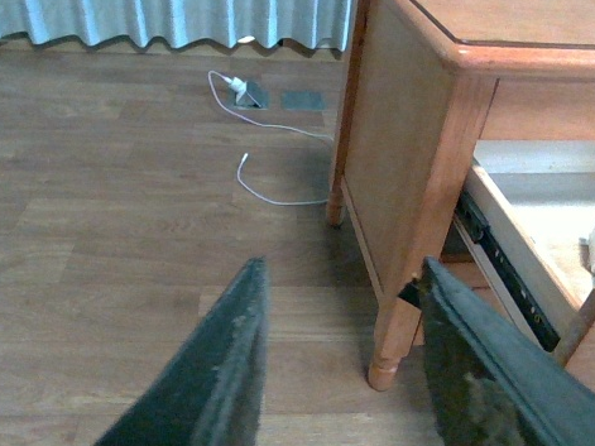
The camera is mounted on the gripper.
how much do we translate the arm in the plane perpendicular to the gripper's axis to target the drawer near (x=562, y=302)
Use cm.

For the TCP to aim directly at the drawer, the required in-plane correction is 18.4 cm right and 18.4 cm down.

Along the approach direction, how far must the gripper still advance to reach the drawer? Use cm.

Counting only the direction the gripper points, the drawer is ahead of the jaw tips by 18.1 cm.

